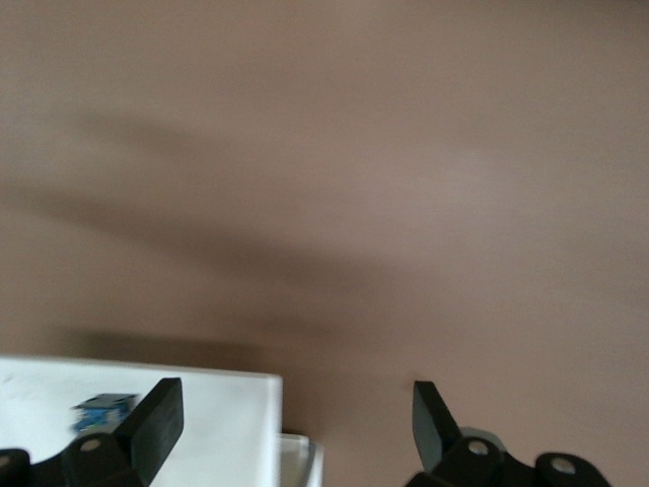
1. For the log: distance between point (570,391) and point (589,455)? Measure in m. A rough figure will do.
0.07 m
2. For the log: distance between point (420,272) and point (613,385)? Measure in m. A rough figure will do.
0.22 m
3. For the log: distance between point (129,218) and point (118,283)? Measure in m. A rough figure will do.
0.08 m
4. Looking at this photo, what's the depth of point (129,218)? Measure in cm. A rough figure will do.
45 cm
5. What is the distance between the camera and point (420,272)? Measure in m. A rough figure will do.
0.41 m
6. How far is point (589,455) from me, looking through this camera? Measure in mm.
398 mm
